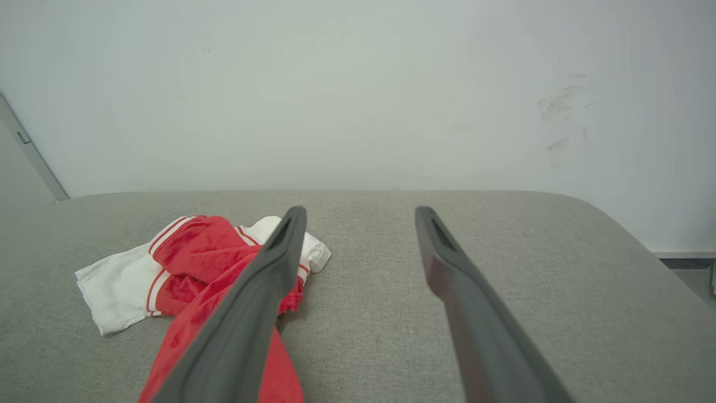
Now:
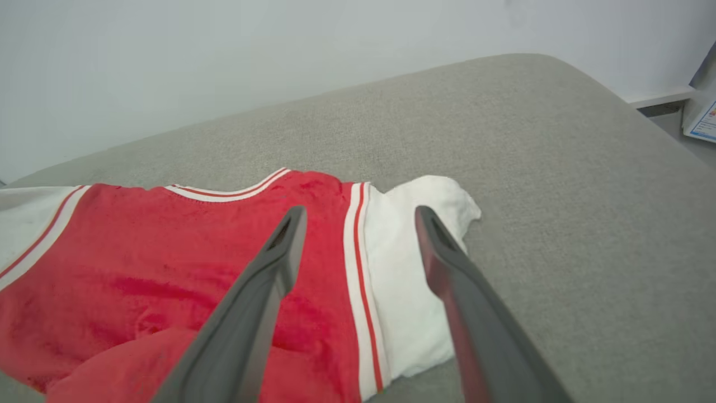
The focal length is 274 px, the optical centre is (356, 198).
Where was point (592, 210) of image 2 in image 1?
[632, 363]
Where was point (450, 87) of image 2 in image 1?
[500, 215]
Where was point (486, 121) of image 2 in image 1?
[535, 255]
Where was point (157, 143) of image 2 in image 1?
[232, 199]
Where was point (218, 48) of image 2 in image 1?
[301, 133]
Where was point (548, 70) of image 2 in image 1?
[587, 218]
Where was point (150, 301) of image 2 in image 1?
hidden
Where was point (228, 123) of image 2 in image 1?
[298, 198]
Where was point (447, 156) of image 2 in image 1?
[500, 280]
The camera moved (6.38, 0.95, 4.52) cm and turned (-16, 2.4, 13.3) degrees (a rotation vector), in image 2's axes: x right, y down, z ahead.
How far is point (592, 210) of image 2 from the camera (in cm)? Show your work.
Same point in image 1: (632, 363)
Lens distortion: too large to triangulate
Depth by eye ≈ 20.5 cm
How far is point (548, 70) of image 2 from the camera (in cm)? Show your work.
Same point in image 1: (587, 218)
Lens distortion: too large to triangulate
Depth by eye ≈ 36.1 cm
